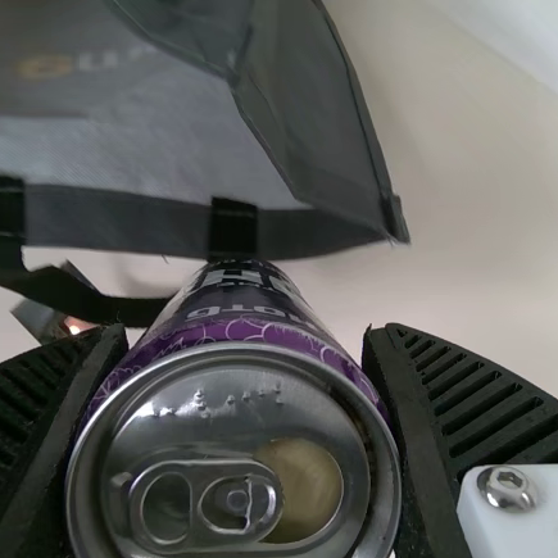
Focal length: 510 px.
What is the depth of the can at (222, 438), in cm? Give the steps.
Physical span: about 5.0 cm
Edge pixels: (78, 438), (390, 438)
Span in the image = 390 - 78 = 312 px
Depth = focal length * physical span / span in the image = 510 * 5.0 / 312 = 8.2 cm
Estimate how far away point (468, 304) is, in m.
0.380
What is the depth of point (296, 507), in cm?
8.3
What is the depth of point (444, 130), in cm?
41.2
